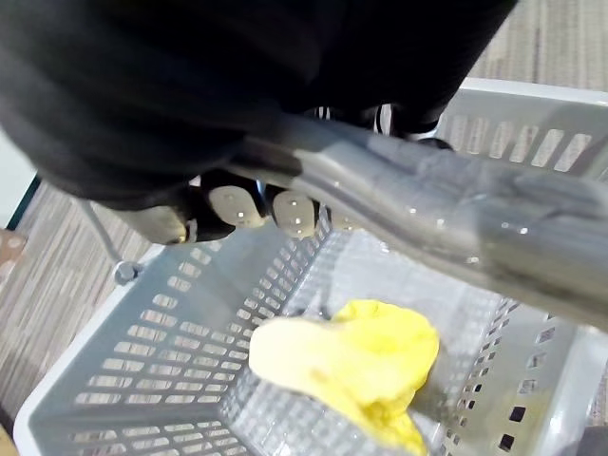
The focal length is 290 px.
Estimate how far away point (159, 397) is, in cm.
25.7
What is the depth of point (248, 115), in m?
0.061
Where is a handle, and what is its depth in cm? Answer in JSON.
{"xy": [518, 232], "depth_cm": 5.1}
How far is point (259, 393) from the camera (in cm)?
31.5
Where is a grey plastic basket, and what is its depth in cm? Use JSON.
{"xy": [499, 404], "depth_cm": 16.0}
